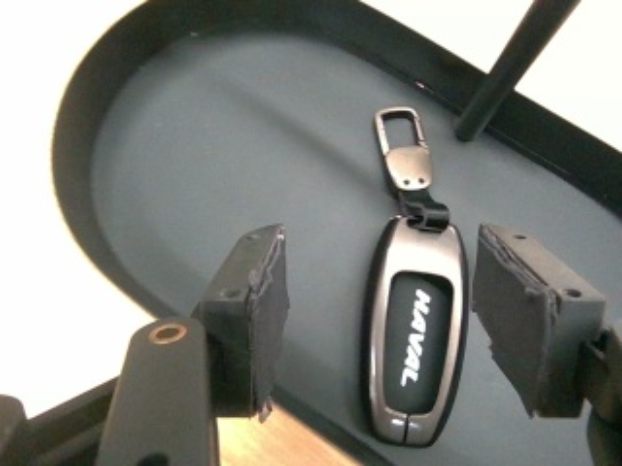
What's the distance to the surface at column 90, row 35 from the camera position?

about 219 mm

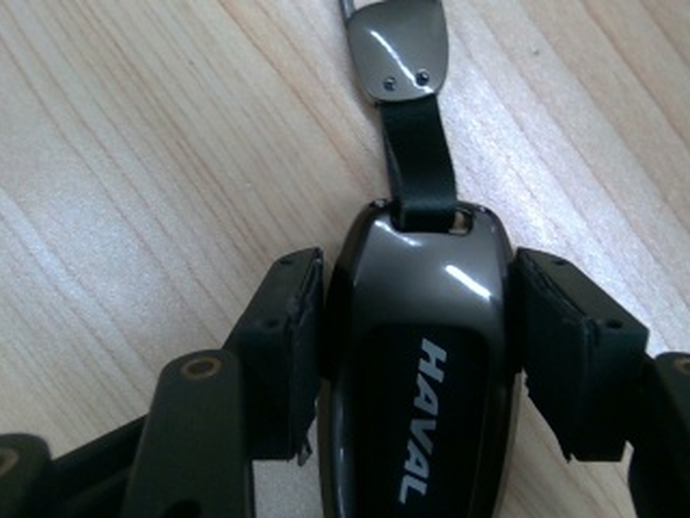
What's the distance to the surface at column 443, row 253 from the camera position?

about 78 mm

